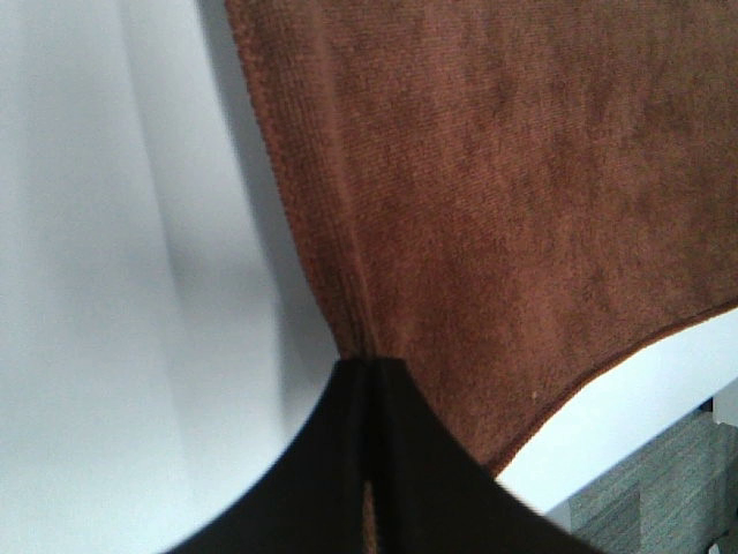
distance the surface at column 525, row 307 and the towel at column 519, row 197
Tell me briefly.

Best guess: 3.9 centimetres.

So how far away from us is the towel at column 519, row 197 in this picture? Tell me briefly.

Looks like 19.2 centimetres.

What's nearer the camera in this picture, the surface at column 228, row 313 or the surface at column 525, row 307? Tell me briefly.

The nearer one is the surface at column 228, row 313.

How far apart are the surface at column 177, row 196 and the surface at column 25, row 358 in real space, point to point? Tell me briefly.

My estimate is 4.6 centimetres.

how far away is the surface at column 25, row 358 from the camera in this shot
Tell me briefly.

The surface at column 25, row 358 sits about 12.0 centimetres away.

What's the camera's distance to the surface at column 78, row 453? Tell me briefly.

The surface at column 78, row 453 sits about 12.9 centimetres away.

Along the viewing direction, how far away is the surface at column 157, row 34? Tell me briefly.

Roughly 12.7 centimetres from the viewpoint.

